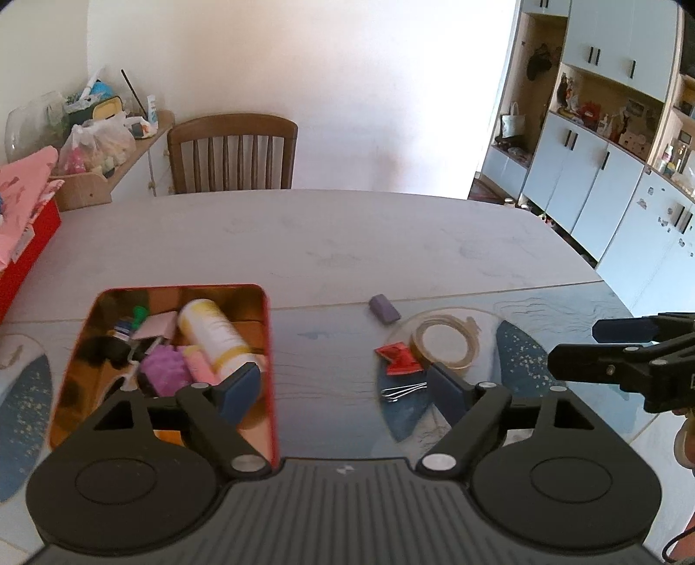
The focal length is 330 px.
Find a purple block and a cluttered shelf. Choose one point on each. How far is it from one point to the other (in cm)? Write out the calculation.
Purple block: pixel (384, 309), depth ≈ 36.9 cm
Cluttered shelf: pixel (100, 143), depth ≈ 51.1 cm
Offset across the image ≈ 67.7 cm
Depth offset = 51.1 - 36.9 = 14.2 cm
Distance = √(offset across the image² + depth offset²) = √(67.7² + 14.2²) = 69.2 cm
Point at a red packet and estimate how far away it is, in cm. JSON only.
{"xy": [396, 359], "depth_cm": 30.9}
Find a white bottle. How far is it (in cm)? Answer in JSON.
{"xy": [213, 333], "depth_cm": 26.4}
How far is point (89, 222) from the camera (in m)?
0.453
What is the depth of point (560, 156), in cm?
191.5
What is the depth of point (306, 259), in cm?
44.0
